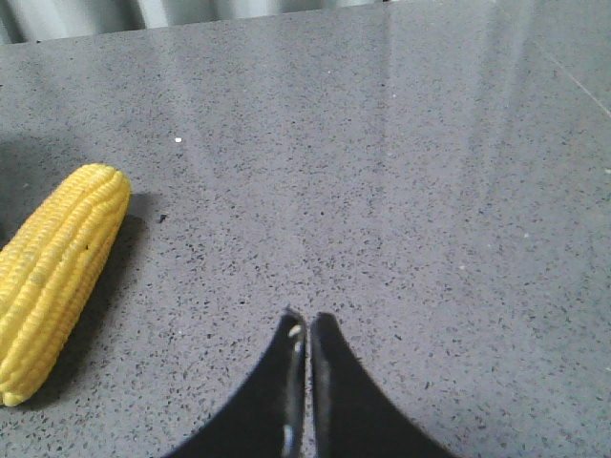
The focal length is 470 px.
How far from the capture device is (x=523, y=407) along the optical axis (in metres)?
0.216

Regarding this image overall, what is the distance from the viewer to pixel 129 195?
317 millimetres

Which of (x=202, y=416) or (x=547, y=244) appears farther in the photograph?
(x=547, y=244)

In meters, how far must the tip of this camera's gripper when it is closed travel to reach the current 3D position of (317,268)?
0.166

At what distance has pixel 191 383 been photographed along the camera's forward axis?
0.772 feet

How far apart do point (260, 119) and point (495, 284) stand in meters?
0.240

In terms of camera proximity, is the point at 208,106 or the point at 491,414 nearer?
the point at 491,414

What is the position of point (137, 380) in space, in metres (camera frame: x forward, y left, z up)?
(0.238, 0.087, -0.082)

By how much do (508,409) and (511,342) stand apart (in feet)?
0.121

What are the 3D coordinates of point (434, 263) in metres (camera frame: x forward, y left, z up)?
(0.280, -0.075, -0.027)

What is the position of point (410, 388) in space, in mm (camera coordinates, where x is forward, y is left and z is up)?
(226, -48, -82)

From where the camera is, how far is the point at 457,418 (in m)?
0.215

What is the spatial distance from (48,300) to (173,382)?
7.4 cm

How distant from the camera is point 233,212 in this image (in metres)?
0.325

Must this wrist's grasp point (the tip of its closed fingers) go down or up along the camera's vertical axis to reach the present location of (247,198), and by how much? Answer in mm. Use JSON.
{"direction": "up", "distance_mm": 46}

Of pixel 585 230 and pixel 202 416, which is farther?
pixel 585 230

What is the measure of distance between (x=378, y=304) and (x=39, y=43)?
533mm

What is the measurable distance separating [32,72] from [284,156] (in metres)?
0.327

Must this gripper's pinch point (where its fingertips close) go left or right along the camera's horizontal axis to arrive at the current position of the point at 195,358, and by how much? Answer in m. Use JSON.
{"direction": "left", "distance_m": 0.060}

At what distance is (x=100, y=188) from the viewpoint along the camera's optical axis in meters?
0.291

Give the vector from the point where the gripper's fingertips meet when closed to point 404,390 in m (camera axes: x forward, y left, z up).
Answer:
(0.108, -0.045, -0.051)

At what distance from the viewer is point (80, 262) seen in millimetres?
256

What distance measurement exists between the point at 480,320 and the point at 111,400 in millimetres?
193

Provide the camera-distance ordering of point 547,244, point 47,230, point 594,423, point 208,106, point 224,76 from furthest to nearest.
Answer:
point 224,76 > point 208,106 > point 547,244 > point 47,230 > point 594,423

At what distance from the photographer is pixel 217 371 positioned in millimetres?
239

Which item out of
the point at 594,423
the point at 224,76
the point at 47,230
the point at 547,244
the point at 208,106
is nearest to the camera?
the point at 594,423

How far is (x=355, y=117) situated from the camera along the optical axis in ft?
1.321
